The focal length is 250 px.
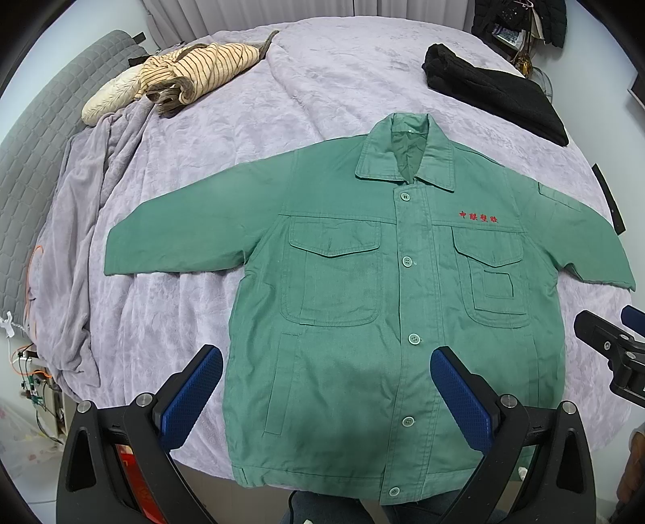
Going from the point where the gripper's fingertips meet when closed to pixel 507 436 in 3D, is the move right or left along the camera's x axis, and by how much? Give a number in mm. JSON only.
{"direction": "right", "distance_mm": 54}

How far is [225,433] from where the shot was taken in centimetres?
27.2

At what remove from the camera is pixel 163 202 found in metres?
0.425

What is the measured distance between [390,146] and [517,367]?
0.415 m

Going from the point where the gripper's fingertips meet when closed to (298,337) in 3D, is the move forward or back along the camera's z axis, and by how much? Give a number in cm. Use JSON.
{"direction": "forward", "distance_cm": 17.6}

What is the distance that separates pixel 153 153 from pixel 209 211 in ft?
1.199

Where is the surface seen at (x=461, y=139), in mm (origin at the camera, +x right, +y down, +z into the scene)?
(280, -274, 393)

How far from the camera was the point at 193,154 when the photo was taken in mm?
476

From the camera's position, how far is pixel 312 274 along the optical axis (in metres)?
0.340

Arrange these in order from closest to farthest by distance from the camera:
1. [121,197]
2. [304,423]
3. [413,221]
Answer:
[304,423] → [413,221] → [121,197]

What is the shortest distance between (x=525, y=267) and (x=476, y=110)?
0.417 meters

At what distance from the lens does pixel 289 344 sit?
0.997 feet

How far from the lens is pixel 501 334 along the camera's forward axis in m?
0.274

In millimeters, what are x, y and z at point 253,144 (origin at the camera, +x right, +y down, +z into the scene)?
(-141, -266, 443)

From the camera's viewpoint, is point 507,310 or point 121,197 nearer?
point 507,310

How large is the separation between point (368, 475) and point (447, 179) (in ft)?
1.534

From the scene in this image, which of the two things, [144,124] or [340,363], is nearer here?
[340,363]

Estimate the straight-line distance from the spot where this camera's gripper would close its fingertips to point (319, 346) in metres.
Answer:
0.176

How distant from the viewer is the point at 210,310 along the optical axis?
0.346 m

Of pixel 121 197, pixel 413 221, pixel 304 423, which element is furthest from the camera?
pixel 121 197

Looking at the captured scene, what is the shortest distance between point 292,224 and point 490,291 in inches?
12.34

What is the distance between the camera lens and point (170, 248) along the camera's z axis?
15.05 inches

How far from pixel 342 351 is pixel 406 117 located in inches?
17.38

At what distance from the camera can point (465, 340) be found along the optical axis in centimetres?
27.6

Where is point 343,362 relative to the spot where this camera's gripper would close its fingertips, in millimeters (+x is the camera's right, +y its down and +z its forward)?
(25, 70, 155)

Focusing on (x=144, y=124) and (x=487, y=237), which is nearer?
(x=487, y=237)

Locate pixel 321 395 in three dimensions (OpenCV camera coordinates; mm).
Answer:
(-2, 145, 277)
